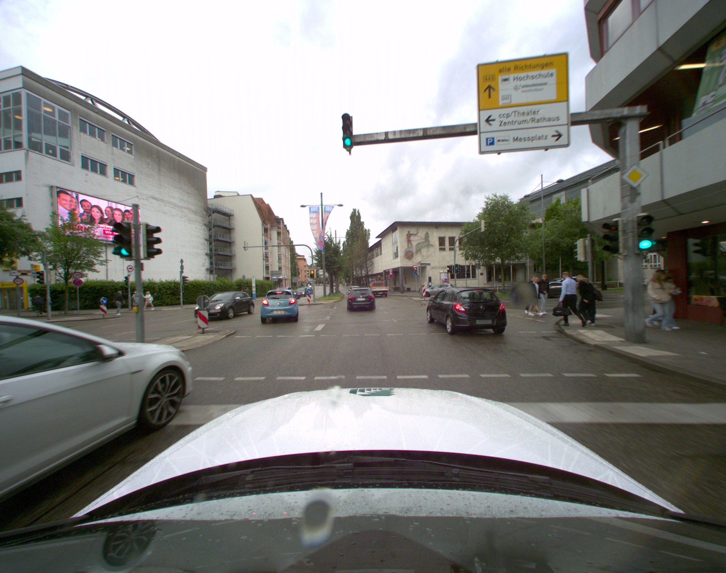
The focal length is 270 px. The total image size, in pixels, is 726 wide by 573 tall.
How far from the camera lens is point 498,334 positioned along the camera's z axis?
26.8ft

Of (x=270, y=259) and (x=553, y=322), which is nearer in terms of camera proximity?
(x=553, y=322)

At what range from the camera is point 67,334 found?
2293 mm

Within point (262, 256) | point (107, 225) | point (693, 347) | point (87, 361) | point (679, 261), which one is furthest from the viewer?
point (262, 256)

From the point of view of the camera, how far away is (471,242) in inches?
1010

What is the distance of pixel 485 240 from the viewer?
24.9 meters

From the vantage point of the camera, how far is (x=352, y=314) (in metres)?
15.2

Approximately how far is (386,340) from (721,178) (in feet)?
25.6

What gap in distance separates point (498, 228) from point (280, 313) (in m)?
20.0

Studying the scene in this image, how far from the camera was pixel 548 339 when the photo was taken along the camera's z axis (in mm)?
7437

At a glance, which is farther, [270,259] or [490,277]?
[270,259]

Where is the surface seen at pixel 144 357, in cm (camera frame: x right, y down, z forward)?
(-238, 76, 288)

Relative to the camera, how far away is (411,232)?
3891 centimetres

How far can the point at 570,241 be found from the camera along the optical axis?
24530 millimetres

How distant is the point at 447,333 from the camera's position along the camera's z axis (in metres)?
8.51

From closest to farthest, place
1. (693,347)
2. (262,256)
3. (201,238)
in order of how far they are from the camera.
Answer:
(693,347), (201,238), (262,256)

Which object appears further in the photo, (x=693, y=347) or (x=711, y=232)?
(x=711, y=232)

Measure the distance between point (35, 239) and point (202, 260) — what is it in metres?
35.1

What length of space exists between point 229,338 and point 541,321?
1142cm

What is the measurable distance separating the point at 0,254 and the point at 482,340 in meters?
30.6

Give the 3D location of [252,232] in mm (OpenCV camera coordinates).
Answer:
(-25231, -11351, 59118)

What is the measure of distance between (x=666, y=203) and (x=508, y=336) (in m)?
4.87

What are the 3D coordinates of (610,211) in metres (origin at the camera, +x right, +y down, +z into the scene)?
(7.38, -2.20, 8.26)
